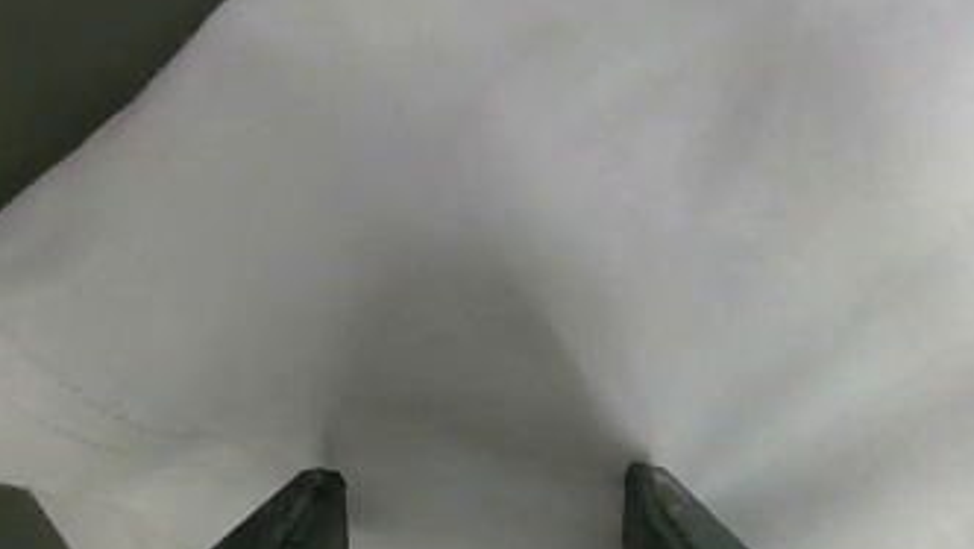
[INFO] distance, fingertips to the cloth at (846, 107): 6.6 cm
